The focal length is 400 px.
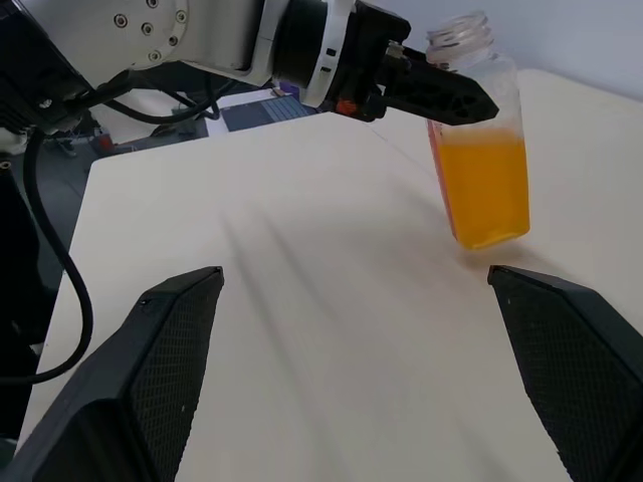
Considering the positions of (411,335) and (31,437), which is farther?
(411,335)

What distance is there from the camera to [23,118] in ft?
0.622

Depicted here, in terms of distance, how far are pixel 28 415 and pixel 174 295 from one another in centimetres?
27.2

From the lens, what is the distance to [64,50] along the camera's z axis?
18.2cm

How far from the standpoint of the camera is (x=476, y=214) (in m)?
0.304

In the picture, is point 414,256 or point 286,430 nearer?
point 286,430

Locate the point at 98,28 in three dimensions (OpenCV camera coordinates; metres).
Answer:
(-0.099, -0.098, 0.181)

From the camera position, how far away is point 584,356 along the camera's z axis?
6.8 centimetres

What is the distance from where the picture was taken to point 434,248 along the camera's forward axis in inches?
13.68

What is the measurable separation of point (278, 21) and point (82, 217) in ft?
1.272

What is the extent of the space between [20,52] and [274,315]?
216 millimetres

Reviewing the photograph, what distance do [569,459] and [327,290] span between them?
0.251 metres

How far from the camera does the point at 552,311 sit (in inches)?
3.01

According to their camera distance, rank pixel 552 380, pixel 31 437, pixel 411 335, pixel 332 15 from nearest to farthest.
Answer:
pixel 31 437, pixel 552 380, pixel 332 15, pixel 411 335

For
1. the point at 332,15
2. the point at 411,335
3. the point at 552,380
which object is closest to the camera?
the point at 552,380

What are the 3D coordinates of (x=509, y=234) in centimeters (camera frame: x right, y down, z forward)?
(15.5, -0.5, 31.3)

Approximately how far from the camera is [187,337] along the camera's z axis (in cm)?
7.8

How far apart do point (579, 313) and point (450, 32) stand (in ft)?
0.673

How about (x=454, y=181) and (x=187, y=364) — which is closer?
(x=187, y=364)

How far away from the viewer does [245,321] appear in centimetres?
30.2

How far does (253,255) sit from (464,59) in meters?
0.232

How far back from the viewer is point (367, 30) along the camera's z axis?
20.3 cm

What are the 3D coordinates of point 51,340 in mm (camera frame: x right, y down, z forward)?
(-211, 81, 318)
